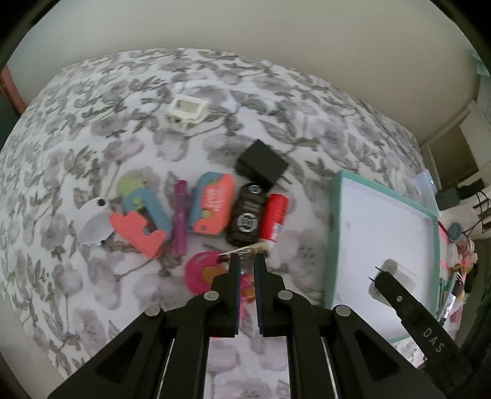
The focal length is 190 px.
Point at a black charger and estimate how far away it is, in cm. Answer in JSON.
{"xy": [262, 165], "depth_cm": 20.6}
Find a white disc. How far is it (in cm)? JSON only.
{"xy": [94, 224], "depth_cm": 16.7}
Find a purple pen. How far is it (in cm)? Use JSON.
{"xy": [180, 221], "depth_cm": 18.5}
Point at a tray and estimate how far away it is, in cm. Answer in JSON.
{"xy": [333, 230], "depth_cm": 20.5}
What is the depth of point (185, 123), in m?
0.23
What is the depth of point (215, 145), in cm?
23.6
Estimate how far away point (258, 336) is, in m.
0.17
